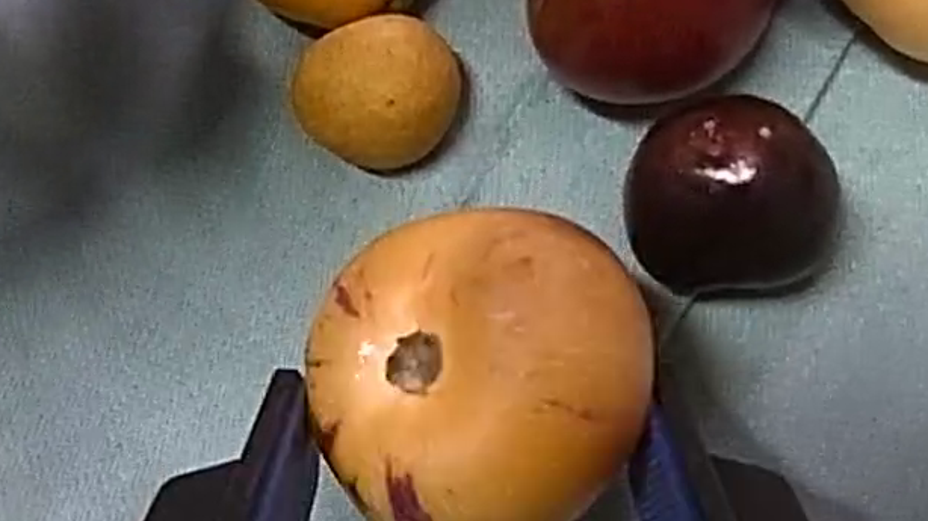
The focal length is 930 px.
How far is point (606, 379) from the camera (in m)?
0.100
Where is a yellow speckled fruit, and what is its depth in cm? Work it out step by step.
Position in the image: (378, 89)
Opposite edges: (306, 52), (450, 124)
Size in pixels = √((450 − 306)² + (124 − 52)²) = 161 px
Physical size ≈ 2.7 cm
Depth = focal length × physical size ÷ size in pixels = 930 × 2.7 ÷ 161 = 15.6 cm
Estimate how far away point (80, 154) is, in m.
0.181
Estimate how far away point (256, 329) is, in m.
0.157
